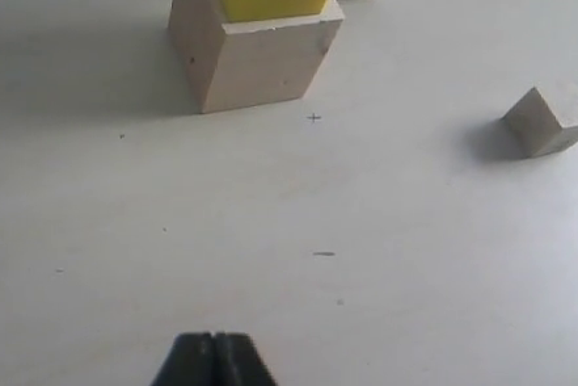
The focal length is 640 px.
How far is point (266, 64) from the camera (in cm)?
41.1
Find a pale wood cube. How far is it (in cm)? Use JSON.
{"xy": [243, 64], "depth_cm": 40.3}
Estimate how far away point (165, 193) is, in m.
0.408
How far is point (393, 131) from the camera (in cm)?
46.8
